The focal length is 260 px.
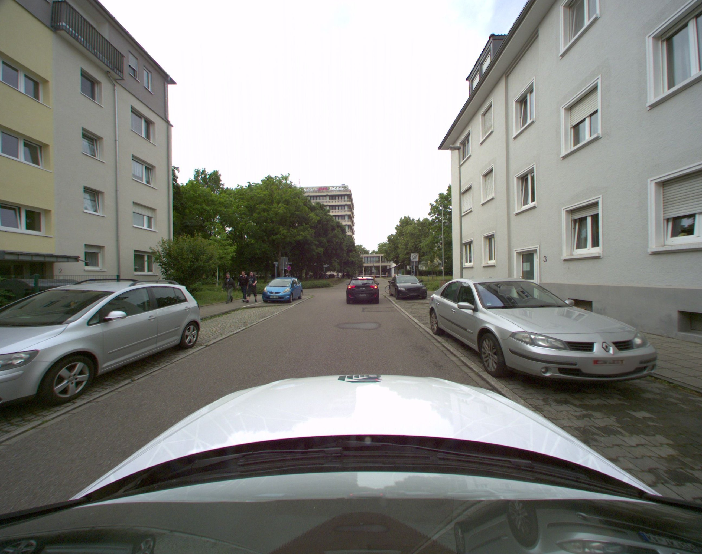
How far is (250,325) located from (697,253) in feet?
36.0

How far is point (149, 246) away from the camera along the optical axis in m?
16.3

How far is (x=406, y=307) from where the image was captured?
39.5ft

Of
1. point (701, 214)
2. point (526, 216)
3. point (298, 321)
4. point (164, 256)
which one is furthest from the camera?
point (164, 256)

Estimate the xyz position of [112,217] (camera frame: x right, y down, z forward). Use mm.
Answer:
(-12868, -3044, 13894)

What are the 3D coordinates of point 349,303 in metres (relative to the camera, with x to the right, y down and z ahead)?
(-0.36, 1.50, 14.26)

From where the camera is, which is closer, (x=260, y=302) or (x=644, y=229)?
(x=644, y=229)

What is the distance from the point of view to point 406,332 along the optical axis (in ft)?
22.9

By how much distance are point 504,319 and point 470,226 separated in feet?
40.6

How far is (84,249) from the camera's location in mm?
12431

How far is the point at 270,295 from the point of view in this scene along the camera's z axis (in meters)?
15.1

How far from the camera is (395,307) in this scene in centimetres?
1217

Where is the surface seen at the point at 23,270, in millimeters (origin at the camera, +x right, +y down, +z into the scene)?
(-14335, -212, 11312)

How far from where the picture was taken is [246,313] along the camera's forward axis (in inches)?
449

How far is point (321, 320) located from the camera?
9.01 m

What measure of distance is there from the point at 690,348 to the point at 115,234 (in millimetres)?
21246

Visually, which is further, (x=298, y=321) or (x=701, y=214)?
(x=298, y=321)

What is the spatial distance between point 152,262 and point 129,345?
12549 millimetres

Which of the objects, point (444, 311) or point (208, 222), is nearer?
point (444, 311)

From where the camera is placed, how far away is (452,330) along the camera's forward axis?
216 inches

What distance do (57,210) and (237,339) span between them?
38.4ft

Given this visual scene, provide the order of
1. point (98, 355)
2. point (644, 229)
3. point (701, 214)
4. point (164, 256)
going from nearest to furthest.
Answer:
point (98, 355)
point (701, 214)
point (644, 229)
point (164, 256)

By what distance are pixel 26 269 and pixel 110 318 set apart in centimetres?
1239
